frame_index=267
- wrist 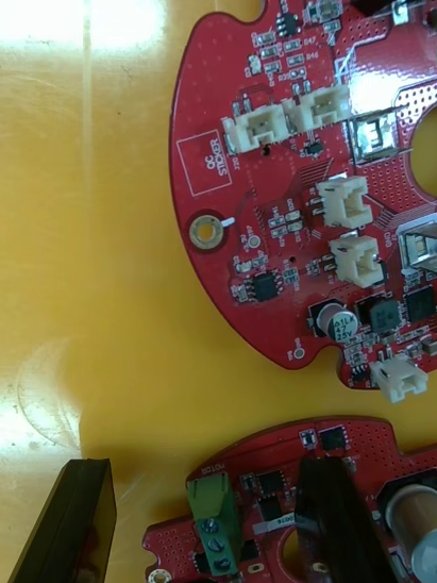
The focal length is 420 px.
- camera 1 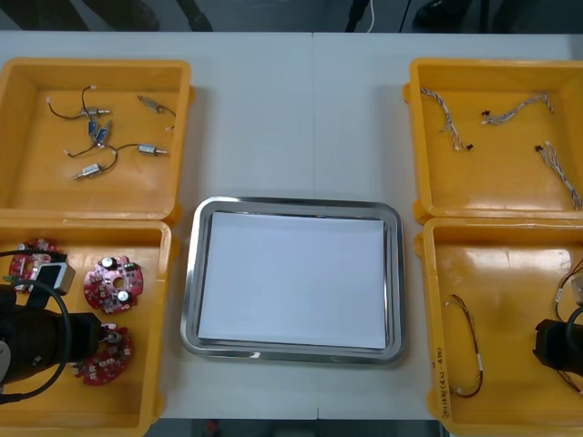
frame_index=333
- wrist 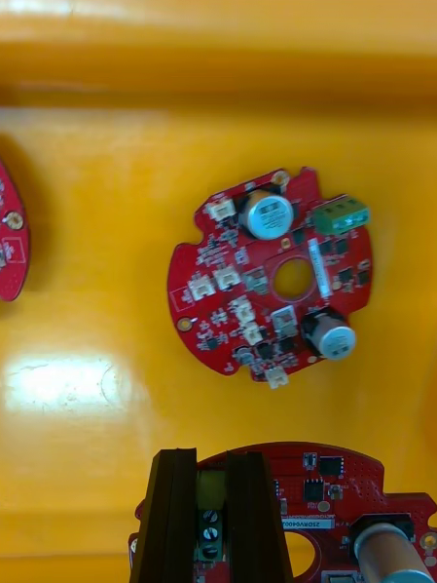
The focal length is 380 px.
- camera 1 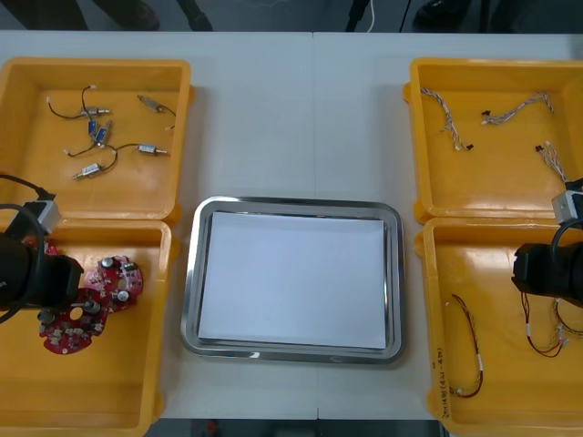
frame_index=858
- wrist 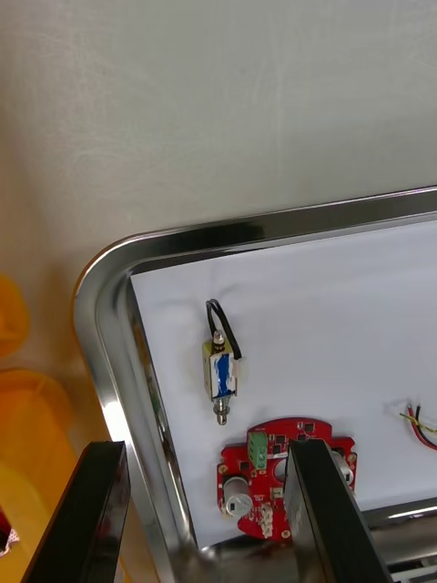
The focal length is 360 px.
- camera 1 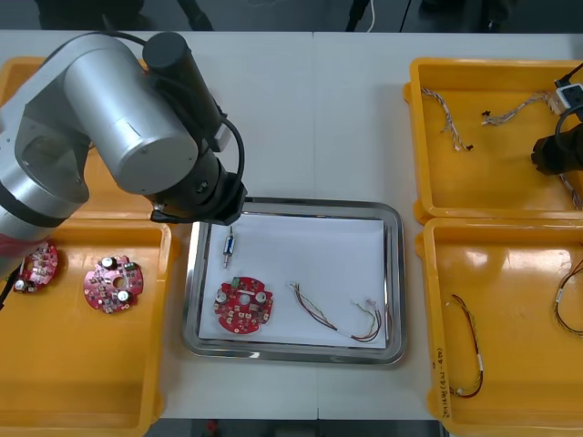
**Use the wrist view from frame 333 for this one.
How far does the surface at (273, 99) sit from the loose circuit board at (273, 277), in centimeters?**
6.8cm

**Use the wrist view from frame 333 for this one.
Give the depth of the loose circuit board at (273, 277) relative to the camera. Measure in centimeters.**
16.0cm

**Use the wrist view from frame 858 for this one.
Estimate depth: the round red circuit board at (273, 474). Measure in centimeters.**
22.7cm

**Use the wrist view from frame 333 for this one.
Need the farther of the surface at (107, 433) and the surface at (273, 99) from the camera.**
the surface at (107, 433)

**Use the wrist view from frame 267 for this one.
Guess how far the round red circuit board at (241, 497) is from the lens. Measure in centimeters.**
10.9cm

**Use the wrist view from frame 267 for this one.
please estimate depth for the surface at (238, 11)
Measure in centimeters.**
7.4cm

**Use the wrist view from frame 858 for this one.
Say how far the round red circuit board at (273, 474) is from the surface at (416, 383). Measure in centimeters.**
10.7cm

